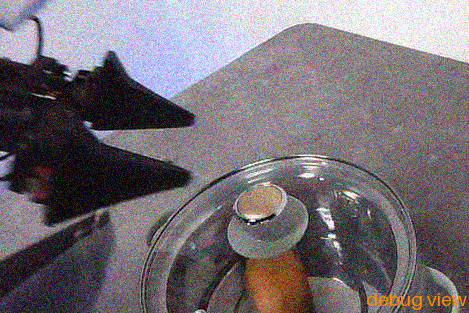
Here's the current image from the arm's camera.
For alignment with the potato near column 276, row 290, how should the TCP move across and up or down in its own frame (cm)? 1.8 left; 22.8 down
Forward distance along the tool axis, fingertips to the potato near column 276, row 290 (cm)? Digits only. 25.7
